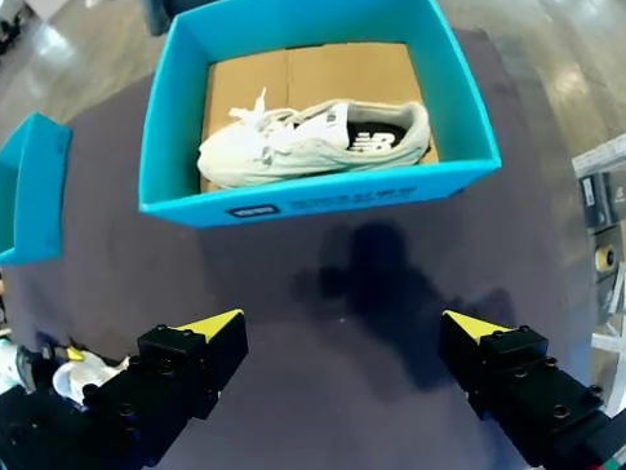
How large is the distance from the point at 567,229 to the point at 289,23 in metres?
0.591

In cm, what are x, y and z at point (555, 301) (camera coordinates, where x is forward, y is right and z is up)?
(32.0, 41.2, -12.7)

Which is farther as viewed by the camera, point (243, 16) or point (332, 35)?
point (332, 35)

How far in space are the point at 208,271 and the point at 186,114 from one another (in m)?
0.228

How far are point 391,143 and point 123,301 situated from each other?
497 mm

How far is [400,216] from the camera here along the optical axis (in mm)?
356

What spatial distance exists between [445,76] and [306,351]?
0.409 meters

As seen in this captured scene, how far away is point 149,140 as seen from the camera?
249mm

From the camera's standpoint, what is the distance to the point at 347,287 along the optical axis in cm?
35.5

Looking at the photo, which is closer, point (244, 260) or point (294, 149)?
point (294, 149)

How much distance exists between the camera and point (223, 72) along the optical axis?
15.36 inches

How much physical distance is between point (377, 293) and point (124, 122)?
1.828 feet

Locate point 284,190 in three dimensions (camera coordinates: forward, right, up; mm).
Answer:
(232, -25, 38)

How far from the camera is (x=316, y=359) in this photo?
35.1cm

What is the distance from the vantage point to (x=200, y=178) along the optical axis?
0.381 m

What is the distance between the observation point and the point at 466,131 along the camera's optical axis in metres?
0.258

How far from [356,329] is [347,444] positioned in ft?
0.679

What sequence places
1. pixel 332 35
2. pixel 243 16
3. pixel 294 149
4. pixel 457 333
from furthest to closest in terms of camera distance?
pixel 332 35, pixel 243 16, pixel 294 149, pixel 457 333

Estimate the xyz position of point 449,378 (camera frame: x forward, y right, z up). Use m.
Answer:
(0.331, 0.198, -0.223)

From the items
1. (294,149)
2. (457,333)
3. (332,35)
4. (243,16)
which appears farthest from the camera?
(332,35)

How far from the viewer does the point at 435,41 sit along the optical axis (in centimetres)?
26.5

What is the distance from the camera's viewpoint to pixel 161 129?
27.5 centimetres

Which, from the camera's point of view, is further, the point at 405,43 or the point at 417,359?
the point at 405,43
